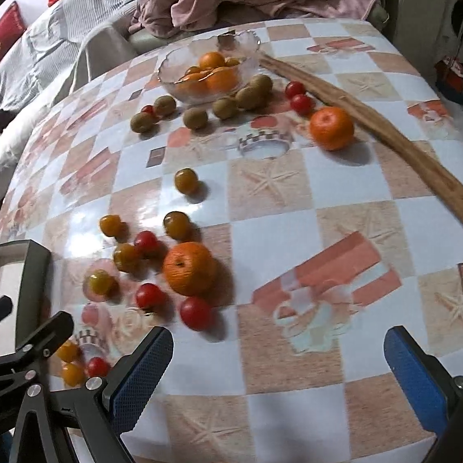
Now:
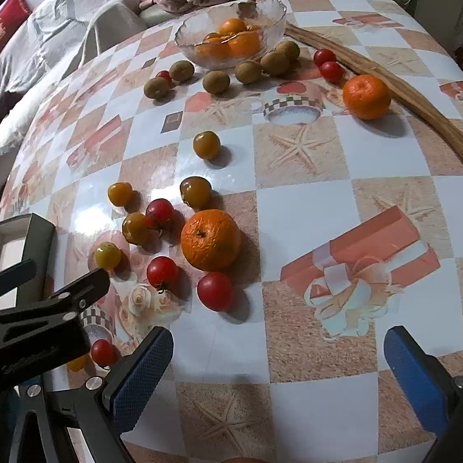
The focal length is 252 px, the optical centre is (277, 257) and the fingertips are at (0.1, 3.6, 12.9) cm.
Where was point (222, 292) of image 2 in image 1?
[201, 314]
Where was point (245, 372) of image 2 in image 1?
[224, 384]
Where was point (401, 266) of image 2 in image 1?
[362, 287]
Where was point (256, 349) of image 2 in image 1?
[232, 364]
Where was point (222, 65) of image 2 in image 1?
[201, 101]
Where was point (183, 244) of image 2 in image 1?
[166, 272]
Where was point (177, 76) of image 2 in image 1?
[160, 111]
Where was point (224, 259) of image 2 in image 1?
[202, 285]
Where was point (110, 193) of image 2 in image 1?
[101, 224]
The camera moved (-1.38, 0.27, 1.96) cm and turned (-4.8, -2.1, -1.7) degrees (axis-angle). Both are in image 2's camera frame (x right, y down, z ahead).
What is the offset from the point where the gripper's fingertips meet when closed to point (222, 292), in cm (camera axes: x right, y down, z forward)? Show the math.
Match in image 1: (201, 314)
Lens distortion: too large to triangulate
Estimated depth ≈ 13.8 cm
Right of the camera = (x − centre x) × depth ÷ focal length = (222 − 277) × 13.8 ÷ 252 = -3.0 cm
Down from the camera = (y − centre y) × depth ÷ focal length = (292 − 257) × 13.8 ÷ 252 = 1.9 cm
Offset = (right, down, depth) − fingertips = (-3.0, 1.9, 13.8) − (0.1, 3.6, 12.9) = (-3.1, -1.7, 0.9) cm
Between the fingers? maybe
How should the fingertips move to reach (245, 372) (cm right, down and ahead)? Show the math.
Match in image 1: (224, 384)
Lens distortion: too large to triangulate
Estimated depth ≈ 14.3 cm
Right of the camera ≈ -2.0 cm
Down from the camera ≈ 7.1 cm
Offset = (right, down, depth) − fingertips = (-2.0, 7.1, 14.3) − (0.1, 3.6, 12.9) = (-2.1, 3.5, 1.4) cm
Between the fingers? no
